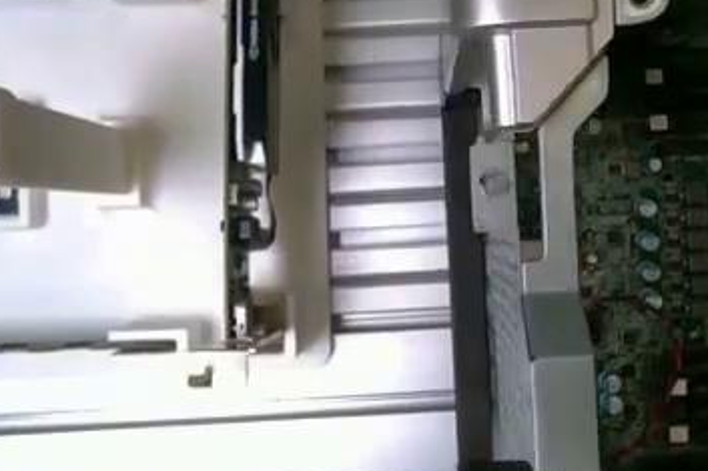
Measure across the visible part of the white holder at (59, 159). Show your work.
Actual size ≈ 2.8 cm
Edges: (21, 187), (26, 101)
Size in pixels = √((26 - 21)² + (187 - 101)²) = 86 px
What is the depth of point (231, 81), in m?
0.300
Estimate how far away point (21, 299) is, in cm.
36.7
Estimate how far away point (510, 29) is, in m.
0.214
